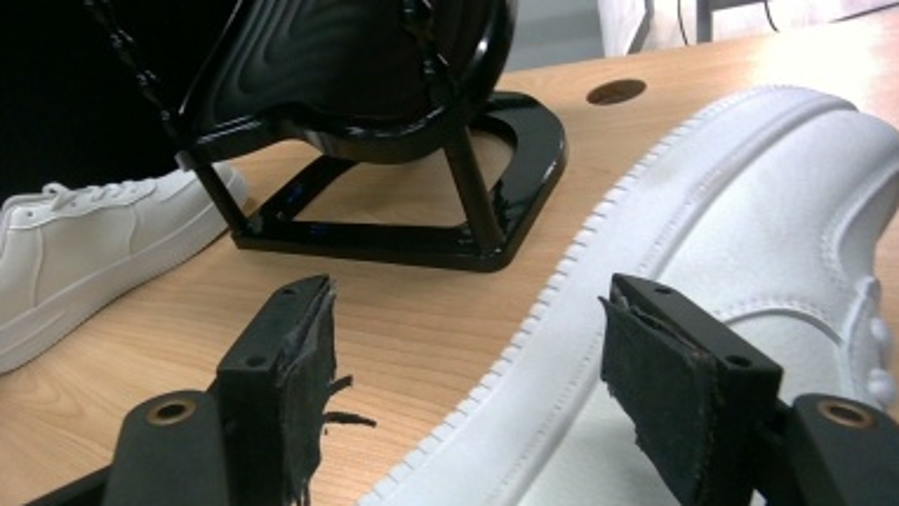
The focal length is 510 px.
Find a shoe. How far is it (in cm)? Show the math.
Position in the image: (83, 241)
Opposite edges: (26, 196), (98, 307)
Size in the image = sqrt((98 - 26)^2 + (307 - 196)^2) = 132 px
Actual size ≈ 10.6 cm
Depth = focal length * actual size / size in the image = 510 * 10.6 / 132 = 41.0 cm
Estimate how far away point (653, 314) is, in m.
0.084
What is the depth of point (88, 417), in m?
0.339
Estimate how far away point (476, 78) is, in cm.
25.8
